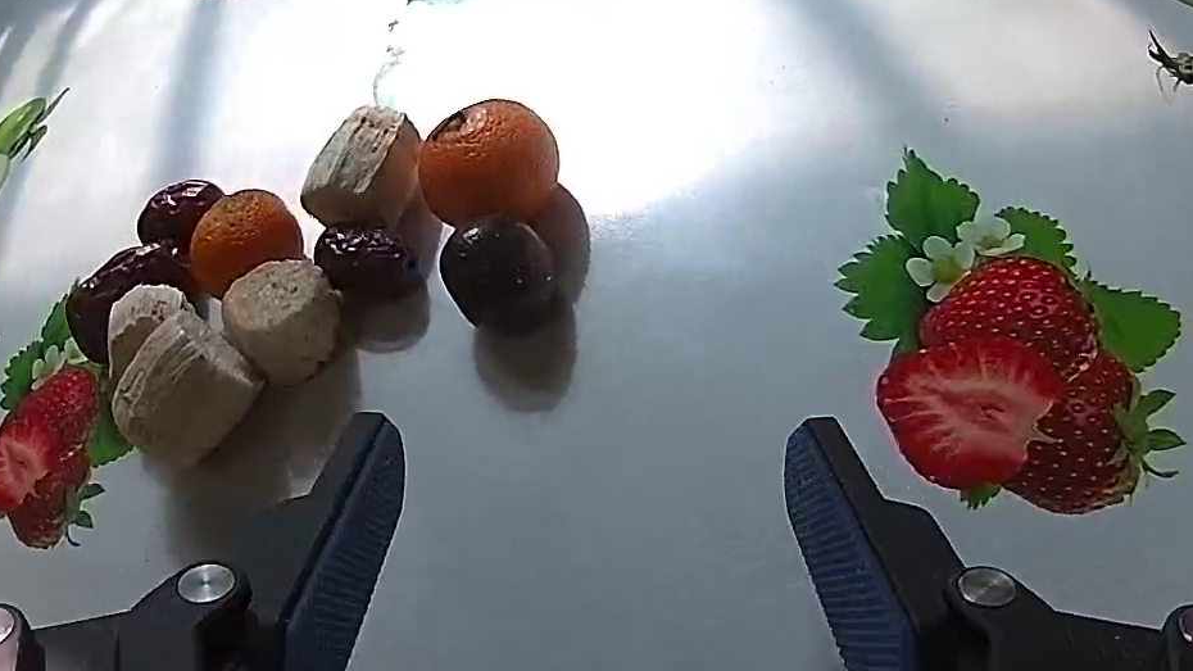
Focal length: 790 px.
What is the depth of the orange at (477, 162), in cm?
19.8
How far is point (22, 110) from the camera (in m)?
0.331
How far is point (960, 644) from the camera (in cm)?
6.8
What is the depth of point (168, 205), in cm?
21.7
